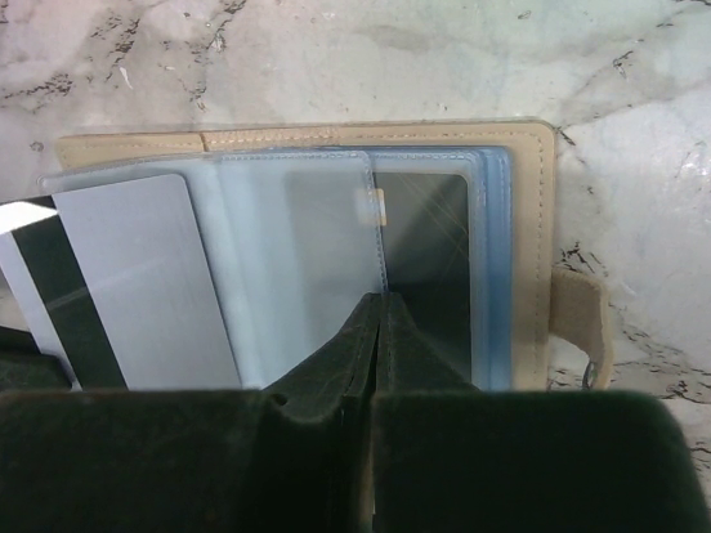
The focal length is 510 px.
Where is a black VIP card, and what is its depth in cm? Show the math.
Pixel: (425, 240)
Endpoints: (388, 276), (469, 275)
Apparent span = sqrt((469 - 388)^2 + (276 - 275)^2) = 81 px
True span: about 2.4 cm
Depth = focal length * true span / apparent span = 510 * 2.4 / 81 = 15.1 cm
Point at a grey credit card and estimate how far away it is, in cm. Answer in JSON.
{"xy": [102, 263], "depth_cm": 15.0}
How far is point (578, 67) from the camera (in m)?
0.12
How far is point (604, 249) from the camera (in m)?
0.14
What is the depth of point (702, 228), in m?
0.13
